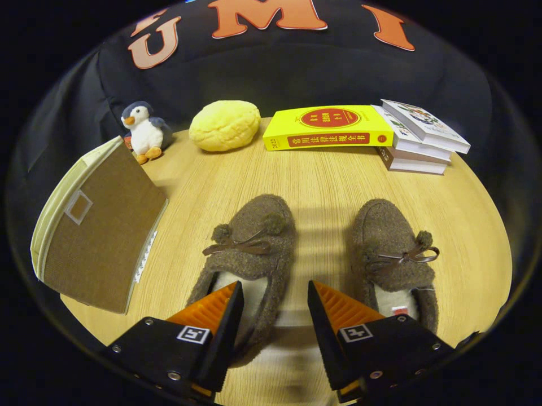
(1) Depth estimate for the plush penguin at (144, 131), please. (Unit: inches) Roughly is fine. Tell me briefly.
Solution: Depth: 16 inches.
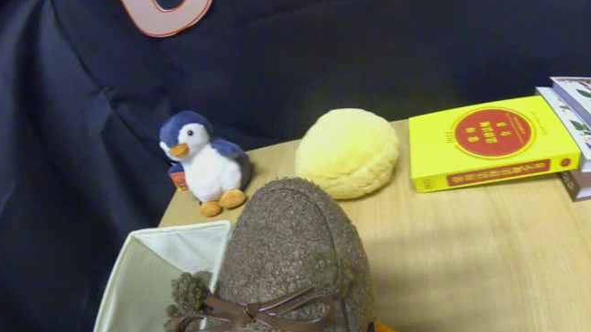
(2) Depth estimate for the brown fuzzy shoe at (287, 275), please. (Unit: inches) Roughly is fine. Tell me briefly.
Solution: Depth: 5 inches.
